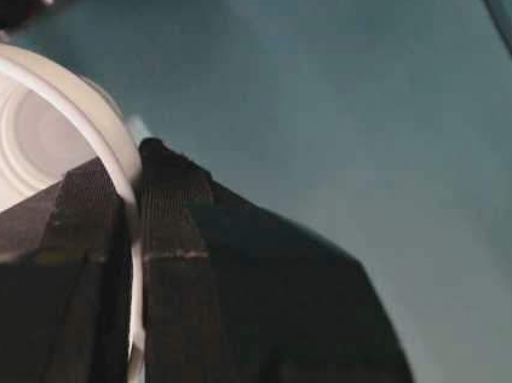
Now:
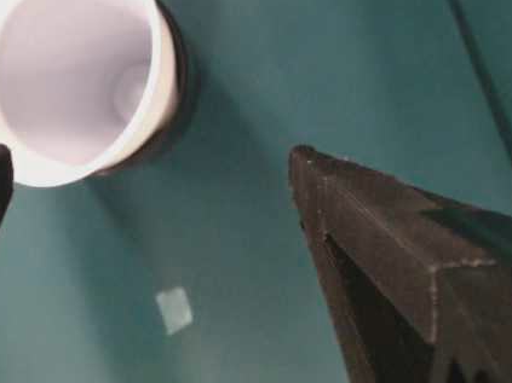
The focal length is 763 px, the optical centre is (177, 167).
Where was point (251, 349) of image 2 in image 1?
[224, 175]
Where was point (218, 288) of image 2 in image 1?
[181, 124]
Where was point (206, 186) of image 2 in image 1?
[149, 29]
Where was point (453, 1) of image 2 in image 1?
out of view
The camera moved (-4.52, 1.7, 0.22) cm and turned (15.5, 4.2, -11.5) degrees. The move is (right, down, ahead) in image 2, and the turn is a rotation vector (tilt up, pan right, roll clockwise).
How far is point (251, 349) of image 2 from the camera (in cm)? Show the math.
Same point in image 1: (224, 175)
Lens distortion: small
Without the rotation = (224, 175) rotated by (-15.5, -4.2, 11.5) degrees = (145, 390)
Shift in x = 145 - 251 = -106 px
Pixels from centre = 145 - 177 = -32 px
Depth = (focal length * move right - pixels from centre * move ahead) / shift = (763 * (-4.52) - (-32) * 0.22) / (-106) = (-3448.76 - (-7.04)) / (-106) = -3441.72 / (-106) = 32.5 cm
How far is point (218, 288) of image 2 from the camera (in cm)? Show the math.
Same point in image 1: (181, 124)
Lens distortion: small
Without the rotation = (181, 124) rotated by (-15.5, -4.2, 11.5) degrees = (112, 328)
Shift in x = 112 - 218 = -106 px
Pixels from centre = 112 - 177 = -65 px
Depth = (focal length * move right - pixels from centre * move ahead) / shift = (763 * (-4.52) - (-65) * 0.22) / (-106) = (-3448.76 - (-14.3)) / (-106) = -3434.46 / (-106) = 32.4 cm
